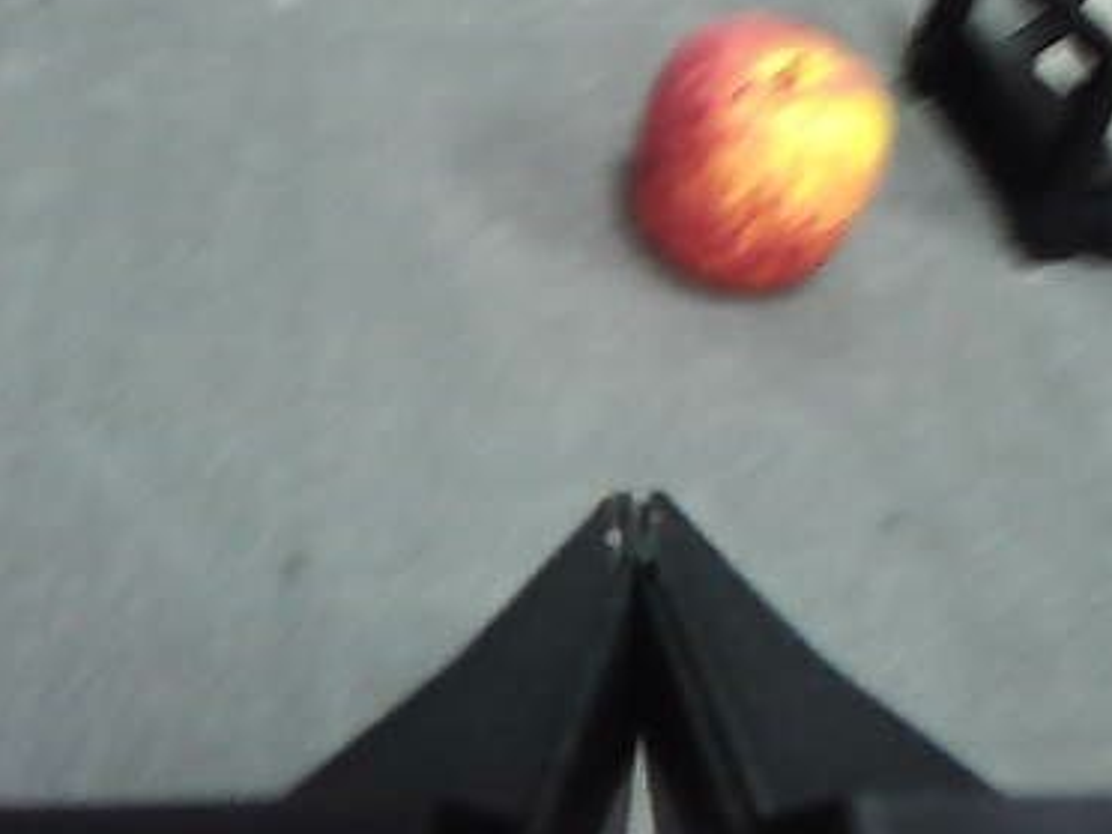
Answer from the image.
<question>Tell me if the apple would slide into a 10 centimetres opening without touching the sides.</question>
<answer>Yes</answer>
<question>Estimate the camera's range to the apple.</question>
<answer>36.6 centimetres</answer>
